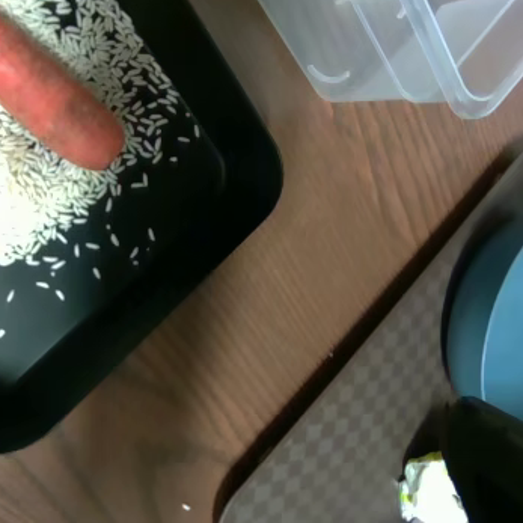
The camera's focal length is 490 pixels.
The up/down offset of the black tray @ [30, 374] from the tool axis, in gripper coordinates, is 3.2 inches down.
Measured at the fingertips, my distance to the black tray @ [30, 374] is 6.4 inches.
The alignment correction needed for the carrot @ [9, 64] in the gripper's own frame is 3.0 inches to the left and 2.2 inches up.
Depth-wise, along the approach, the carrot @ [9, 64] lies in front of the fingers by 4.9 inches.
